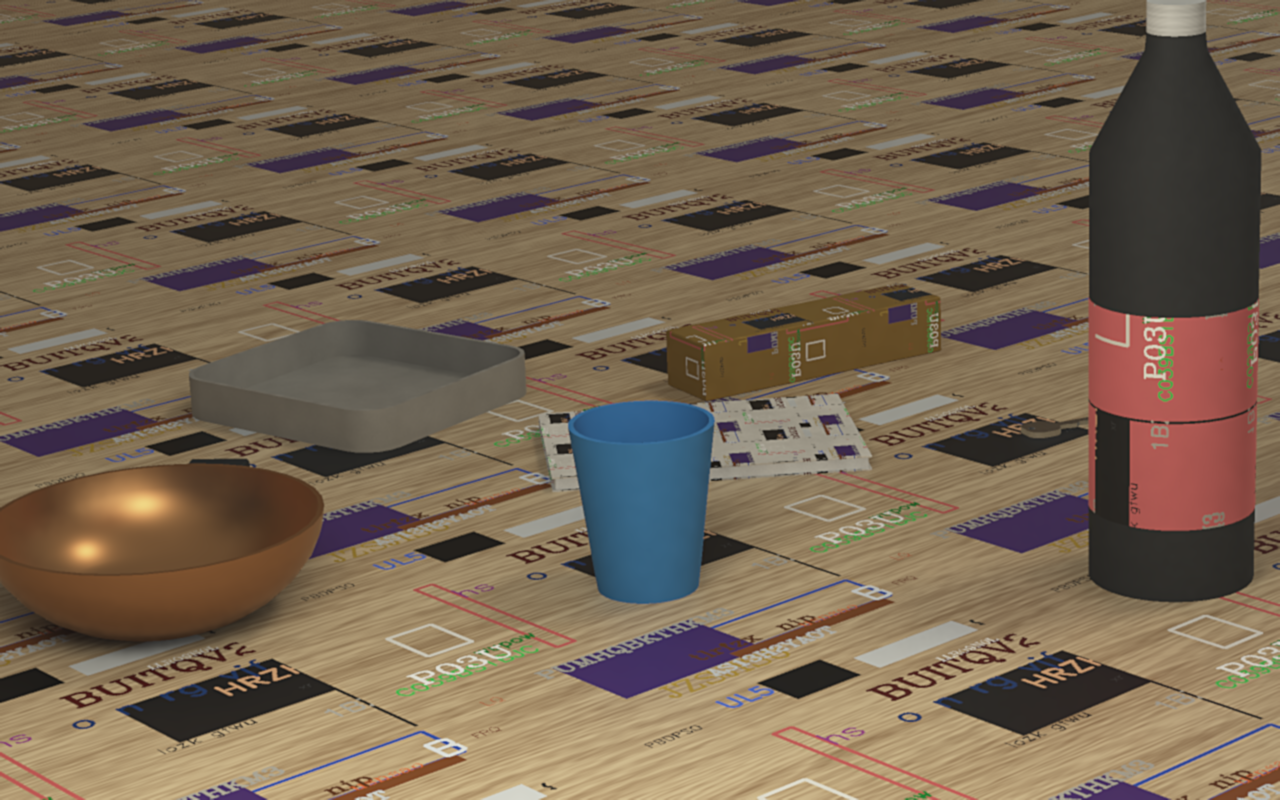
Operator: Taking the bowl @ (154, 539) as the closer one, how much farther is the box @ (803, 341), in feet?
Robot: About 1.0 feet further away.
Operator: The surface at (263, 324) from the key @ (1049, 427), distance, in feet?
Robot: roughly 2.0 feet
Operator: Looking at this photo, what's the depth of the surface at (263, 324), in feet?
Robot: That's 7.2 feet.
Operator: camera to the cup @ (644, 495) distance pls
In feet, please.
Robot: Close to 5.2 feet.
